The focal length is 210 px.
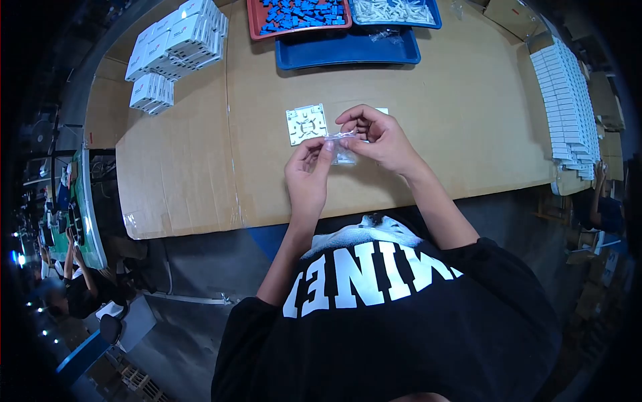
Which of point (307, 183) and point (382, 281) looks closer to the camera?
point (382, 281)

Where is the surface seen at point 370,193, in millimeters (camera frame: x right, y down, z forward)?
(103, -29, 471)

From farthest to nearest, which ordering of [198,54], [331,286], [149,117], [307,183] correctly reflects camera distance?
[149,117] > [198,54] > [307,183] > [331,286]

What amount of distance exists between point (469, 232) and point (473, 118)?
0.353m

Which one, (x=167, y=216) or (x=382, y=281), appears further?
(x=167, y=216)

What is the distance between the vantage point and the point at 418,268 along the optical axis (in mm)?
244

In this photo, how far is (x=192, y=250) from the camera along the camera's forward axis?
130.7cm

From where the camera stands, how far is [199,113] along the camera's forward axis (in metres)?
0.454

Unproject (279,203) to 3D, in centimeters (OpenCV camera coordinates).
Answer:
(-11.5, -0.7, 49.5)

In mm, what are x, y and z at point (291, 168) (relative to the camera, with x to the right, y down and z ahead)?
(-56, -62, 324)

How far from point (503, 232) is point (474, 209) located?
0.352 metres

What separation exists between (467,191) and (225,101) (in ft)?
2.275

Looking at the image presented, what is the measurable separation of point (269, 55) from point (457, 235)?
0.612 metres

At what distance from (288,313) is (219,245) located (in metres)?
1.259

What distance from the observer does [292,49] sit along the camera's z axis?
0.408 m

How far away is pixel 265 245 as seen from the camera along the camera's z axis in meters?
0.586

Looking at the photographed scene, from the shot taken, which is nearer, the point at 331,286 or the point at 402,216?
the point at 331,286

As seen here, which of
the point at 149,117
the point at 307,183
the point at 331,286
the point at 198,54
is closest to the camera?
the point at 331,286

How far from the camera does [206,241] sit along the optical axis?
129.2 centimetres

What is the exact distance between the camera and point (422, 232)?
0.426 meters

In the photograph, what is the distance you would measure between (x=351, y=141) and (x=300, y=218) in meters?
0.145

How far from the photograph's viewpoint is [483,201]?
1.330 m

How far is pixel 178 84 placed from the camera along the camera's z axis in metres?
0.429
